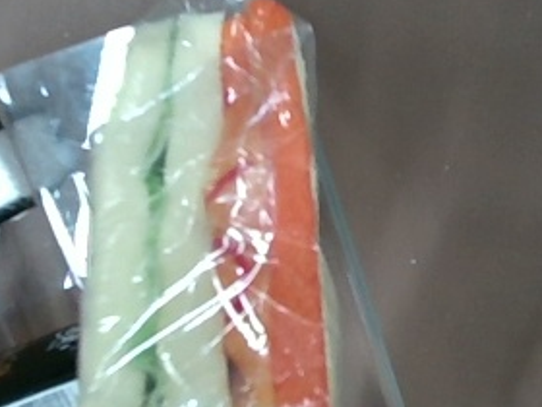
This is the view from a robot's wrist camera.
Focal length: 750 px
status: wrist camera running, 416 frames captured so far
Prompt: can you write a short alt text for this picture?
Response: a close-up of a wrapped sandwich with colourful fillings on a brown surface.

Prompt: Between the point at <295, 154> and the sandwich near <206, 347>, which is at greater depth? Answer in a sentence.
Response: My answer is the point at <295, 154>.

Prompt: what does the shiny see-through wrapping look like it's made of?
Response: clear plastic film

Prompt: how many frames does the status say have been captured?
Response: the status says 416 frames have been captured.

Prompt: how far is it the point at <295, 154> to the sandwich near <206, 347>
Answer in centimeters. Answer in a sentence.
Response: The distance is about 5 cm.

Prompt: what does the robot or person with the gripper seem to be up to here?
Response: it looks like it's moving in to pick up or handle a packaged food item.

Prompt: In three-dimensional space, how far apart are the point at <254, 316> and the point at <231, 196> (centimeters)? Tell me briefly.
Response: Around 3 cm.

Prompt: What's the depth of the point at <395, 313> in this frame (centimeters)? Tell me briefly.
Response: Somewhere near 37 cm.

